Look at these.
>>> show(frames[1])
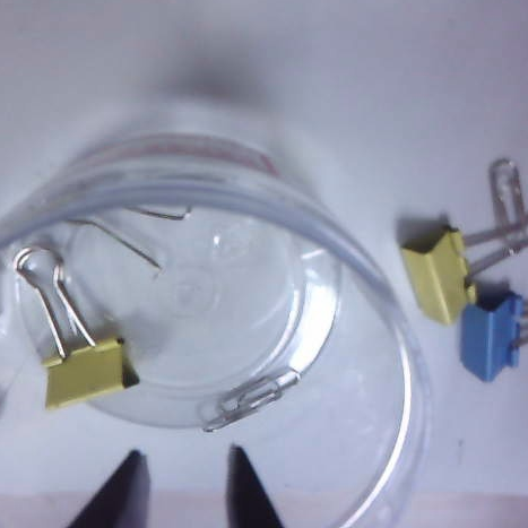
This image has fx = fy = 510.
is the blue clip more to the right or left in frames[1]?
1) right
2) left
1
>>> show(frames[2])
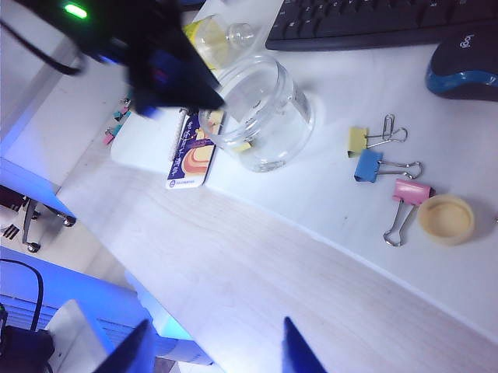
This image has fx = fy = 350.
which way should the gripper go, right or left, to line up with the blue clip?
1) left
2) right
2
